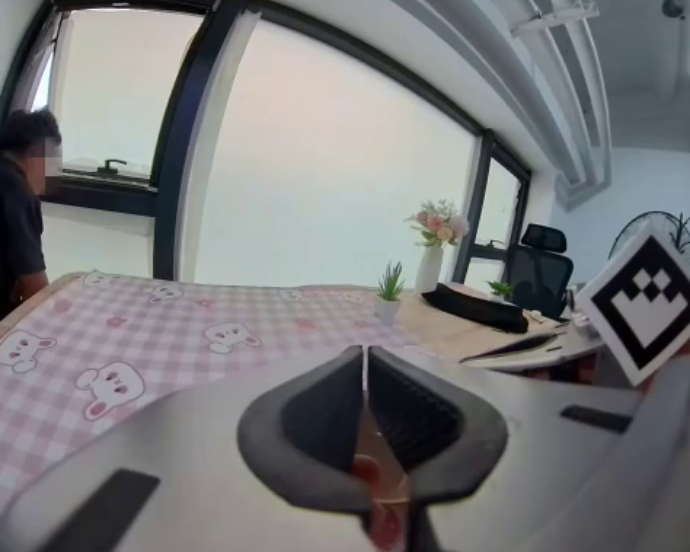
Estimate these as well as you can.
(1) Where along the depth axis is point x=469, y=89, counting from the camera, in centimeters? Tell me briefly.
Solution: Looking through the camera, point x=469, y=89 is about 80.6 cm away.
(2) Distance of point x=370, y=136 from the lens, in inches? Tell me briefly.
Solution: Point x=370, y=136 sits 36.7 in from the camera.
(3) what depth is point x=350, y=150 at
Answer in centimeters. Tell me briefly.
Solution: The camera sees point x=350, y=150 at a depth of 92.0 cm.
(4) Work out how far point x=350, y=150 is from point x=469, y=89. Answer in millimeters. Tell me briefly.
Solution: Point x=469, y=89 lies at a distance from point x=350, y=150 of about 770 mm.
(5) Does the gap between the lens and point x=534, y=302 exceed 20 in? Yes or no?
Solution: Yes
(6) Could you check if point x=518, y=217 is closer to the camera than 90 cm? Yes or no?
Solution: No
